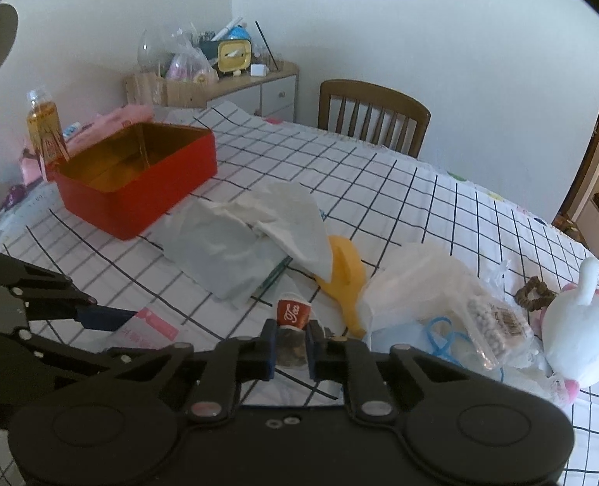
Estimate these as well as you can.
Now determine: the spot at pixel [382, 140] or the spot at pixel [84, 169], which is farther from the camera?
the spot at pixel [382, 140]
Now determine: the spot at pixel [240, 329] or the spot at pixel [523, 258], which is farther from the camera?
the spot at pixel [523, 258]
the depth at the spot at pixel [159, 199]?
30.9 cm
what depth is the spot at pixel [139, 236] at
29.0 cm
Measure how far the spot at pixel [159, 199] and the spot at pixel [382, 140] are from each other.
96.5 cm
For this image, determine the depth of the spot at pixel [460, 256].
30.5 cm
